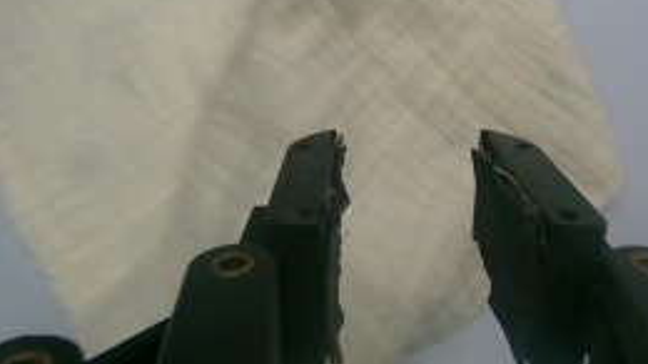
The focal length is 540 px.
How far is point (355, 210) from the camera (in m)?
0.200
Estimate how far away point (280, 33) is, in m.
0.233
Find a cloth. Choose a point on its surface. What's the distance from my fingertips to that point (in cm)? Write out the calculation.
Where the fingertips would meet: at (405, 185), depth ~ 11.2 cm
Cloth: at (260, 81), depth ~ 22.2 cm
Ahead = object depth - fingertip depth = 22.2 - 11.2 = 11.0 cm
Right of the fingertips ~ -5.1 cm
Down from the fingertips ~ -3.5 cm
Total distance = sqrt(ahead**2 + right**2 + down**2) = sqrt(11.0**2 + (-5.1)**2 + (-3.5)**2) = 12.6 cm
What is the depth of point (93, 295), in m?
0.184
